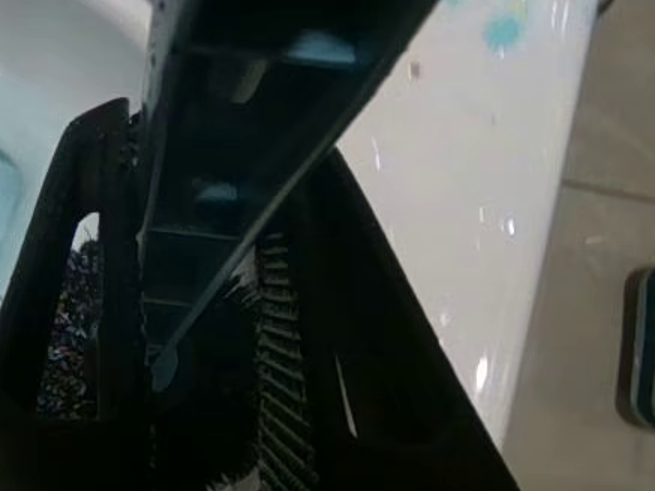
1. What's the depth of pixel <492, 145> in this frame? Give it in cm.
Around 23.1 cm.
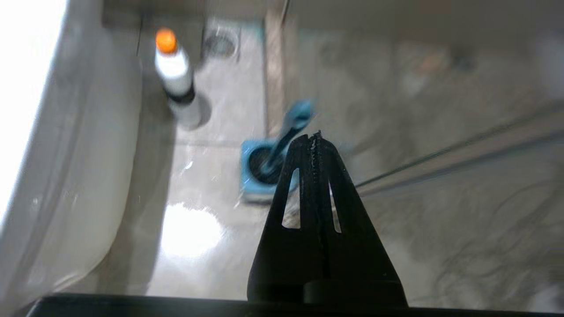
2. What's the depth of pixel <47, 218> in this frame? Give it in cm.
Around 28.4 cm.
